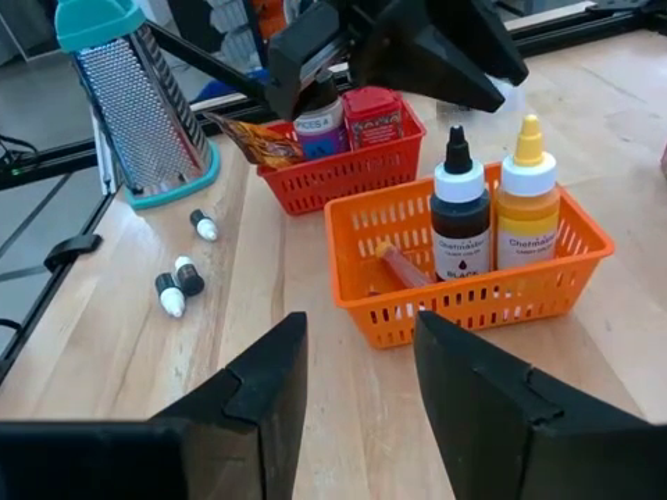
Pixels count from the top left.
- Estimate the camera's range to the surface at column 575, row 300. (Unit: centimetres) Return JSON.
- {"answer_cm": 27.0}
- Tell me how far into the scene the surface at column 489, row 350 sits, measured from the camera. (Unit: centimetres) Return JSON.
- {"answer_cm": 8.3}
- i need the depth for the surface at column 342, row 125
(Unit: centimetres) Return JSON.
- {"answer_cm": 40.6}
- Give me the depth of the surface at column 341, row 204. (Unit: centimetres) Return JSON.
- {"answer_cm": 33.5}
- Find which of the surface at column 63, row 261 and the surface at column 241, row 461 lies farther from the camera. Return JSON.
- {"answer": "surface at column 63, row 261"}
